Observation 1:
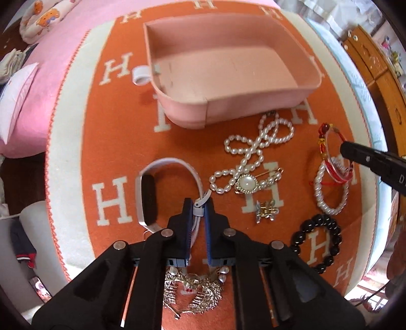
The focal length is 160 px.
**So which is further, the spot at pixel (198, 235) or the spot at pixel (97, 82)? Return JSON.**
{"answer": "spot at pixel (97, 82)"}

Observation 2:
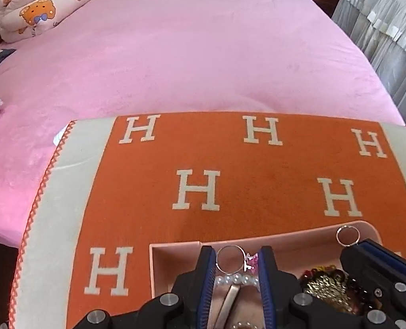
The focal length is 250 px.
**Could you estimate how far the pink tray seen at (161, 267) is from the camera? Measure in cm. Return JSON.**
{"answer_cm": 16.1}

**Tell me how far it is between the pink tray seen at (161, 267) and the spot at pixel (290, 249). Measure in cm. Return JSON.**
{"answer_cm": 10.5}

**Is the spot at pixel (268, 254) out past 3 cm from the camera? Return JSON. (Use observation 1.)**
{"answer": true}

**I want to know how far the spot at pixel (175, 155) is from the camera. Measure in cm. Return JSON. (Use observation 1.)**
{"answer_cm": 14.3}

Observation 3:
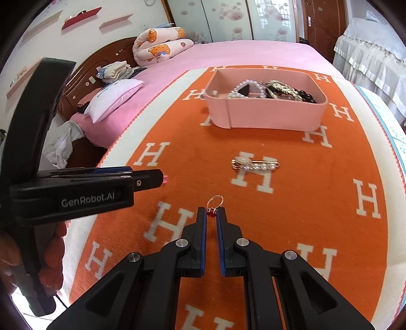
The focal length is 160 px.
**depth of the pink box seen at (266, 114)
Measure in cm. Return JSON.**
{"answer_cm": 17.5}

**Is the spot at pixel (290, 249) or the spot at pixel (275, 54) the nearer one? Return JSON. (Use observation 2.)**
{"answer": "spot at pixel (290, 249)"}

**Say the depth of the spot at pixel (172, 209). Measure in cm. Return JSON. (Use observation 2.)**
{"answer_cm": 22.6}

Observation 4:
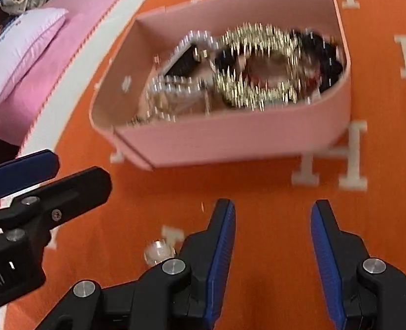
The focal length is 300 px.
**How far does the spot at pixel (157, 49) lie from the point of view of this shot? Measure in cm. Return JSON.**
{"answer_cm": 27.0}

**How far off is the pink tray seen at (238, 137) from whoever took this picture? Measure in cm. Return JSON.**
{"answer_cm": 16.6}

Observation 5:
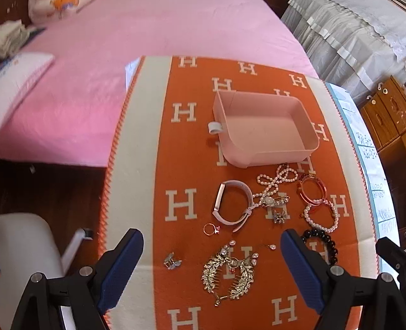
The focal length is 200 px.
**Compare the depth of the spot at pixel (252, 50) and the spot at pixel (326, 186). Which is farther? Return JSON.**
{"answer": "spot at pixel (252, 50)"}

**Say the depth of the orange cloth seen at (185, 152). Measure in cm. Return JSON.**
{"answer_cm": 31.4}

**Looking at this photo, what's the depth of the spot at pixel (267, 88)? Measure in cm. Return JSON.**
{"answer_cm": 41.7}

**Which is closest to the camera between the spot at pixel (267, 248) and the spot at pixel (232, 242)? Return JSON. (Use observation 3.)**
{"answer": "spot at pixel (232, 242)"}

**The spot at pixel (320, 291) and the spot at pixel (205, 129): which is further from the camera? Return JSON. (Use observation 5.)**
{"answer": "spot at pixel (205, 129)"}

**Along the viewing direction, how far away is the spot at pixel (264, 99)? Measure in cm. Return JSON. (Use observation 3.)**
{"answer_cm": 15.8}

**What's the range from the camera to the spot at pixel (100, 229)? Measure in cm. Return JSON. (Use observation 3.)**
{"answer_cm": 16.1}

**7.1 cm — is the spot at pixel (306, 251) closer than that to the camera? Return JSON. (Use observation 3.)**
{"answer": false}

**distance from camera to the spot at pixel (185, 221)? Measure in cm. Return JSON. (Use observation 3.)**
{"answer_cm": 14.7}

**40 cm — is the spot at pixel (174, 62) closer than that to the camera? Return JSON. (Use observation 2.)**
{"answer": false}

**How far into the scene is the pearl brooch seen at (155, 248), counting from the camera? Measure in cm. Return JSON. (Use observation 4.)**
{"answer_cm": 17.9}

